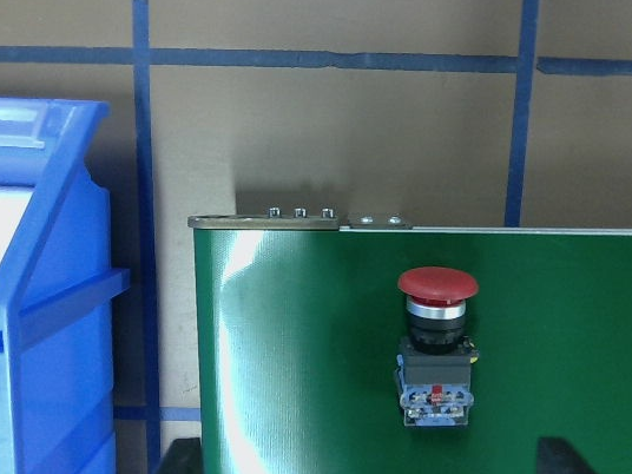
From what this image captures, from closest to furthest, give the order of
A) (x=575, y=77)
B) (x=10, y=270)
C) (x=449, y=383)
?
(x=10, y=270) < (x=449, y=383) < (x=575, y=77)

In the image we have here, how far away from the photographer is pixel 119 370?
0.381m

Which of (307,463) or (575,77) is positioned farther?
(575,77)

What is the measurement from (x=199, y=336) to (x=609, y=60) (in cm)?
29.8

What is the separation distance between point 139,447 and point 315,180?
0.227 m

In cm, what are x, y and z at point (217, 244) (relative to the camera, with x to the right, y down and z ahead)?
(-5.2, 0.4, 29.4)

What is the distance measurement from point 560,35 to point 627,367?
20.1cm

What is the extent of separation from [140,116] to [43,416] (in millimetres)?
187

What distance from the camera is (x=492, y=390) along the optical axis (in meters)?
0.298

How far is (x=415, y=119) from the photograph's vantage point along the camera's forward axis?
348 mm

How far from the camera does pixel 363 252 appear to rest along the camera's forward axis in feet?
0.953

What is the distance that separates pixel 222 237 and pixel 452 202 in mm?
153

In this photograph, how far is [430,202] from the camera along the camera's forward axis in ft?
1.162

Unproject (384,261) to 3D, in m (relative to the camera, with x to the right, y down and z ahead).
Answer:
(0.037, 0.013, 0.291)

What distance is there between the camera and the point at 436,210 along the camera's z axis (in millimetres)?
355

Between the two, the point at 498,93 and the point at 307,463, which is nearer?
the point at 307,463

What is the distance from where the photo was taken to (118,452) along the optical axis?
390 mm

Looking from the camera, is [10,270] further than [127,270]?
No

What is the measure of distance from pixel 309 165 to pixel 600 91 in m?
0.188

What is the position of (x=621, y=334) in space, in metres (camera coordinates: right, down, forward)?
(0.166, 0.053, 0.290)

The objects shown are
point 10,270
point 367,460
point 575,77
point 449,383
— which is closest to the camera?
point 10,270

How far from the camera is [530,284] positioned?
0.288 metres

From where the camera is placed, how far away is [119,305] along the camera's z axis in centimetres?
37.4
